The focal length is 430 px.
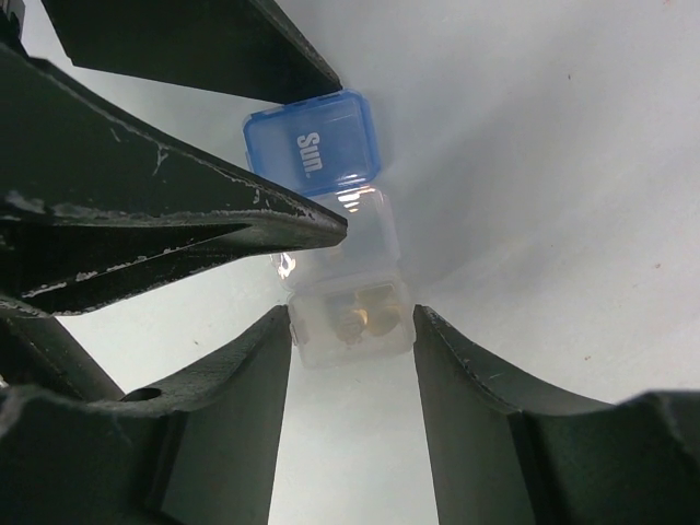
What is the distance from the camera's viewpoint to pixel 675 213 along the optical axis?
0.14 meters

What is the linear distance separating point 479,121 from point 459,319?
71 millimetres

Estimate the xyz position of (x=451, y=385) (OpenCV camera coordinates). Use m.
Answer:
(0.021, 0.026, 0.092)

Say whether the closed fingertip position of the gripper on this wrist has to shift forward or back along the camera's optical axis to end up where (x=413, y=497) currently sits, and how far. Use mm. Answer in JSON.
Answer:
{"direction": "forward", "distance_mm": 29}

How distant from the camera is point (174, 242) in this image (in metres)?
0.10

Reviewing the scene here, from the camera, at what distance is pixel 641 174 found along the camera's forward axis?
0.14m

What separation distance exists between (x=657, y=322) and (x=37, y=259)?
186mm

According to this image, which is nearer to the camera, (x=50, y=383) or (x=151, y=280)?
(x=151, y=280)

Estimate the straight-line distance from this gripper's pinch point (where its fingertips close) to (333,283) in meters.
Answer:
0.01

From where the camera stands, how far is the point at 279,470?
0.599 ft

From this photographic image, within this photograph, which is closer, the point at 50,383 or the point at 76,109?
the point at 76,109

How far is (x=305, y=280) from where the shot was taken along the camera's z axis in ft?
0.52

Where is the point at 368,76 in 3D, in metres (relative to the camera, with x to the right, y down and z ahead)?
(0.004, -0.064, 0.144)

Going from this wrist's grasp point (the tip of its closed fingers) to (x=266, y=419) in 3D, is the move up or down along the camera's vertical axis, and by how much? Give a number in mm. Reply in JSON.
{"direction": "down", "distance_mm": 21}

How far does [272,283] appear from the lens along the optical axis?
0.16m

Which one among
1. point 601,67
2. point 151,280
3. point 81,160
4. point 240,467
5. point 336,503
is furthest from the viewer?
point 336,503

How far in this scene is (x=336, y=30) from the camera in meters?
0.14

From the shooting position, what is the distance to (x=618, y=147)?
140mm

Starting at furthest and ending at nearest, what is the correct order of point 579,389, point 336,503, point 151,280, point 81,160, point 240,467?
point 336,503, point 579,389, point 151,280, point 240,467, point 81,160

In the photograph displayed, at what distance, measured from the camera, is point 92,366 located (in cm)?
18.3

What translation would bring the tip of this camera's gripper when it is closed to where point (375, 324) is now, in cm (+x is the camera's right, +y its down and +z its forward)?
(0.9, 0.4, 0.3)

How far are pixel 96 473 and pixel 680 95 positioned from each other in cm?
17.7

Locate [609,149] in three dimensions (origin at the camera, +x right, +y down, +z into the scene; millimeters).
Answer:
(85, -39, 141)

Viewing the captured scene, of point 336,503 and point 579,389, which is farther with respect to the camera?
point 336,503

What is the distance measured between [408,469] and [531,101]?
0.15m

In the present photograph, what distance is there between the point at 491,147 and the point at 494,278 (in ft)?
0.15

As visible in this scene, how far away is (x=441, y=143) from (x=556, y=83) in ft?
0.14
